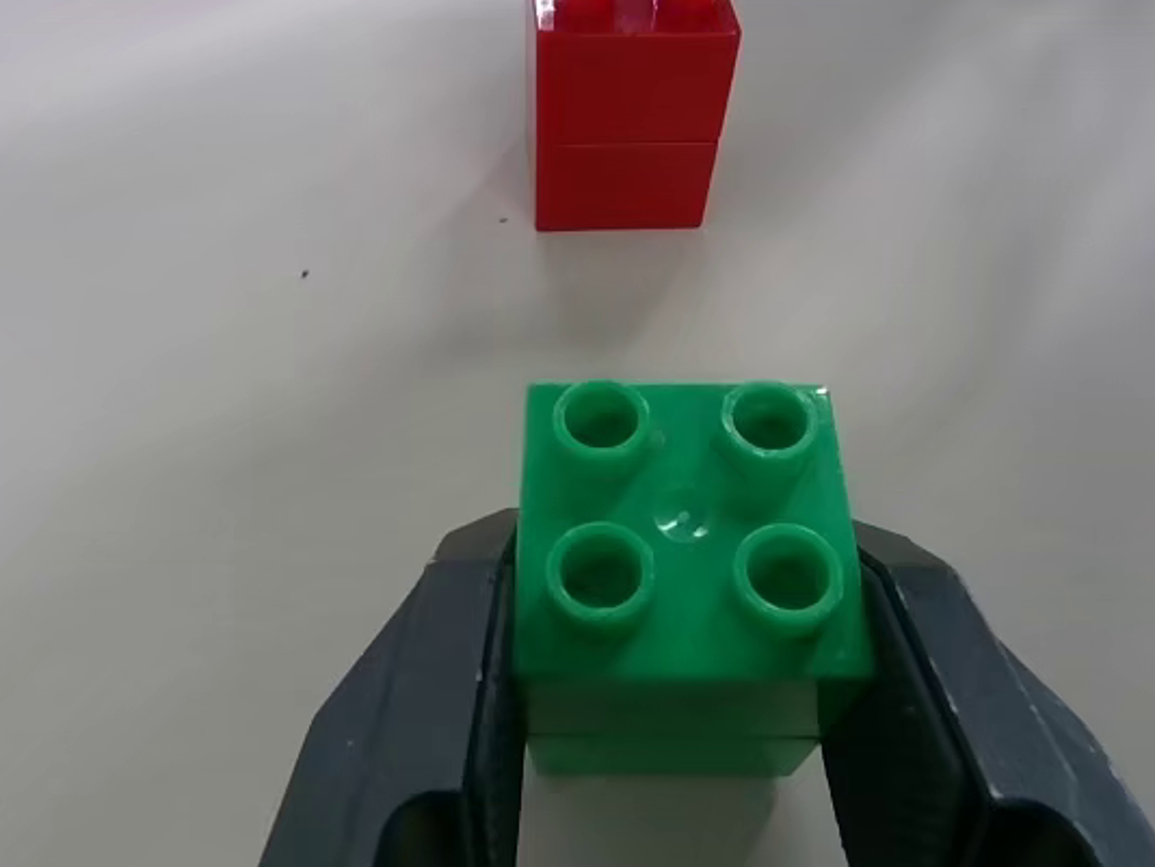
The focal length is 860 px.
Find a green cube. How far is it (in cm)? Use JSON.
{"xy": [688, 617], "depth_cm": 7.2}
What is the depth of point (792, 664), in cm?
6.9
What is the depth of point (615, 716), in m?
0.078
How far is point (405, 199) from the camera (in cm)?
15.6
